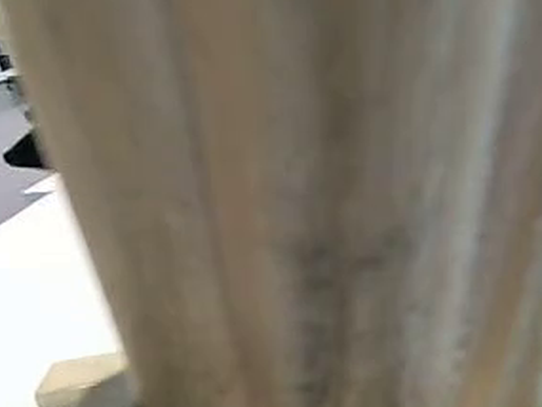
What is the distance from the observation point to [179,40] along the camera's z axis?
4.8 centimetres

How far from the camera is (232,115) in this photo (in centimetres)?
4.9

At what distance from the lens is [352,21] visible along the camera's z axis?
0.149 feet

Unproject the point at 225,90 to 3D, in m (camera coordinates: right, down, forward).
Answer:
(-0.003, -0.009, 0.049)

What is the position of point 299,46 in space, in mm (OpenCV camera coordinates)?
(2, -11, 46)

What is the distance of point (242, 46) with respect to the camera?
0.05m

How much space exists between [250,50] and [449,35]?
0.01 metres

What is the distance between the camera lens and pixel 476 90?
0.05 metres

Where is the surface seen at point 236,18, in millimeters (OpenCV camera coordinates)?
(-2, -13, 47)

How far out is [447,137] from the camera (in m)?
0.05

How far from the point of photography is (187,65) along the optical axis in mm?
49

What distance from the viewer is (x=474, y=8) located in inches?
1.79

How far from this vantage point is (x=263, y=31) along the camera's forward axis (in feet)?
0.15
